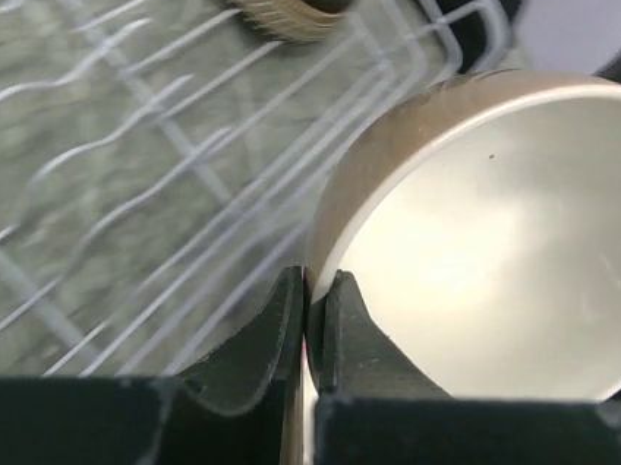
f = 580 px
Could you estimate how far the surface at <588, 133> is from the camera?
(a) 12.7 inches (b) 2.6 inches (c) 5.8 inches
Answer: c
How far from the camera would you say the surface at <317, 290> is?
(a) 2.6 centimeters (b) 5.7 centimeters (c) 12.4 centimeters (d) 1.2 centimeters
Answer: c
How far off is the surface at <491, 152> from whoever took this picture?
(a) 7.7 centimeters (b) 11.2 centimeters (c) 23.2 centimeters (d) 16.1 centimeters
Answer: d
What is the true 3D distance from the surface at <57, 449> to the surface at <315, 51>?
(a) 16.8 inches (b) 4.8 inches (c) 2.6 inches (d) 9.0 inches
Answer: a
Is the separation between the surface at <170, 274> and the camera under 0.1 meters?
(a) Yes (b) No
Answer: b
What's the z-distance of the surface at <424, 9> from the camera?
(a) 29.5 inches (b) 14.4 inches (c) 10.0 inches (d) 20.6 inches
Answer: d
